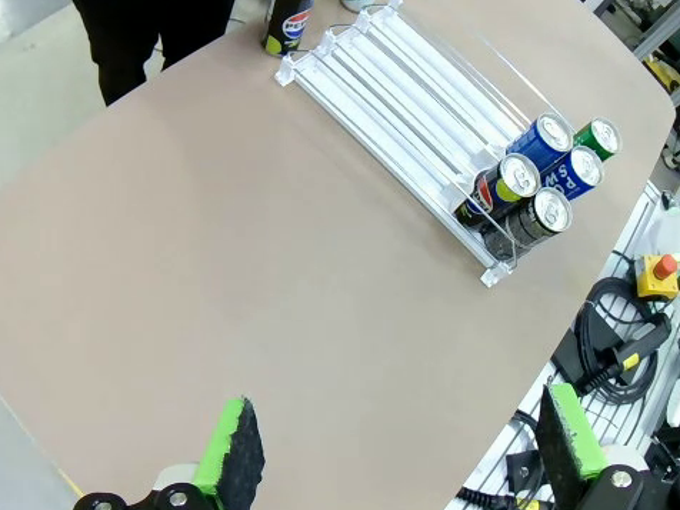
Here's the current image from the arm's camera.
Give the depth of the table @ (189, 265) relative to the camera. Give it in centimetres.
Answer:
52.8cm.
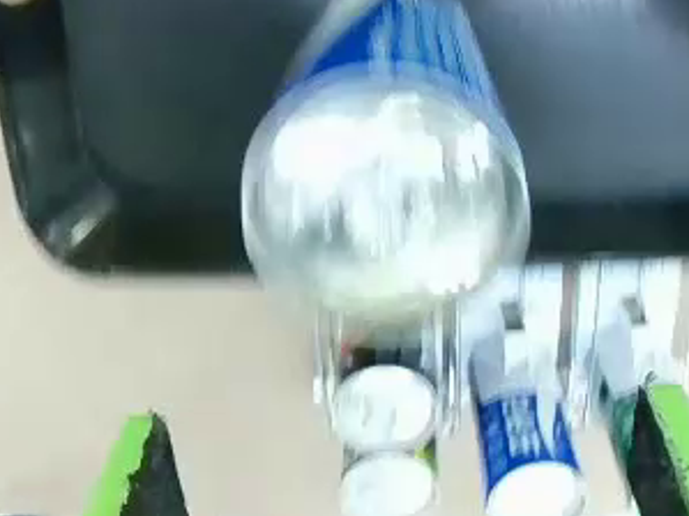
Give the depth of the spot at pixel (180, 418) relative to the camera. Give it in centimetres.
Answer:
56.9cm.
